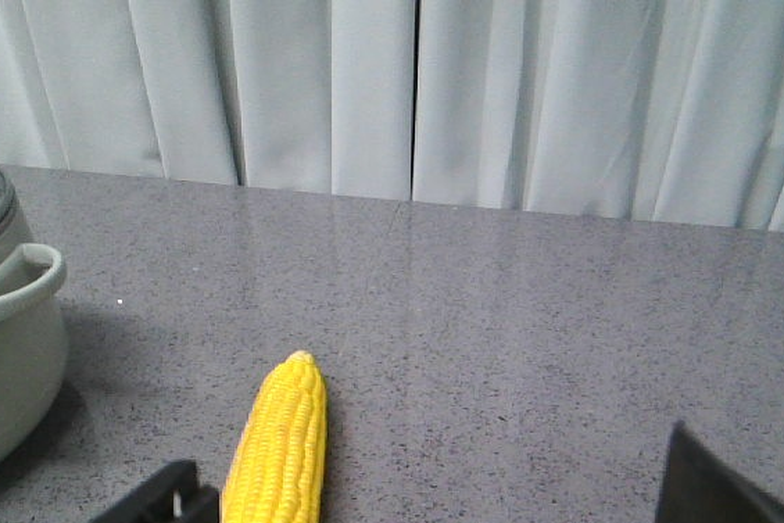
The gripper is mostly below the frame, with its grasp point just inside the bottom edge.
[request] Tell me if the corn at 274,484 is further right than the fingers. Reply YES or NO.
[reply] NO.
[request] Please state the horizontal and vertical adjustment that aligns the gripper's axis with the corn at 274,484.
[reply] It's 7.7 cm left and 12.4 cm down.
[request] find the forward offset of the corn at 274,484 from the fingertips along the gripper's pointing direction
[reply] About 18.7 cm along the axis.
